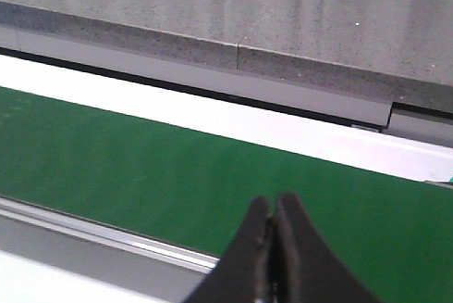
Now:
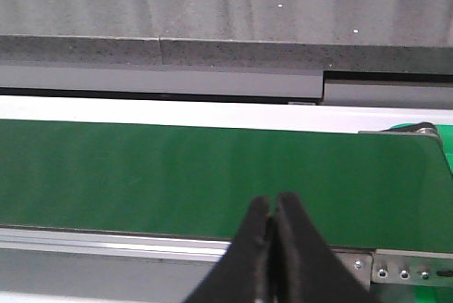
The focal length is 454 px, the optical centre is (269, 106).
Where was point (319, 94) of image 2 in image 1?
[384, 123]
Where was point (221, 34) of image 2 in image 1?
[297, 49]
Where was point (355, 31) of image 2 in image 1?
[432, 65]
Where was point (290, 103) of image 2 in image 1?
[354, 126]
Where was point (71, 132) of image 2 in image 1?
[150, 133]
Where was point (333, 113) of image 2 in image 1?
[395, 145]
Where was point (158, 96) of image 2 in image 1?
[226, 98]
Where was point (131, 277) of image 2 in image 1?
[188, 283]
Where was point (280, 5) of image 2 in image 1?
[357, 23]
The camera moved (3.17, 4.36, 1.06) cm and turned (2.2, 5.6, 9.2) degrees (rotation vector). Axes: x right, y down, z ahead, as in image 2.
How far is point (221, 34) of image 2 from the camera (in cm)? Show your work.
In image 1: (297, 49)
Lens distortion: small
Corrected for the turn = (297, 49) rotated by (-2.2, -5.6, -9.2) degrees = (245, 66)
Disparity in y = 66 - 34 = 32 px
Pixels from centre = 66 - 106 = -40 px
Depth = (focal length * move down - pixels from centre * move ahead) / disparity = (454 * 4.36 - (-40) * 1.06) / 32 = (1979.44 - (-42.4)) / 32 = 2021.84 / 32 = 63.2 cm
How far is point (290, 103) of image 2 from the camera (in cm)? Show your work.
In image 1: (354, 126)
Lens distortion: small
Corrected for the turn = (354, 126) rotated by (-2.2, -5.6, -9.2) degrees = (313, 133)
Disparity in y = 133 - 103 = 30 px
Pixels from centre = 133 - 106 = 27 px
Depth = (focal length * move down - pixels from centre * move ahead) / disparity = (454 * 4.36 - 27 * 1.06) / 30 = (1979.44 - 28.62) / 30 = 1950.82 / 30 = 65.0 cm
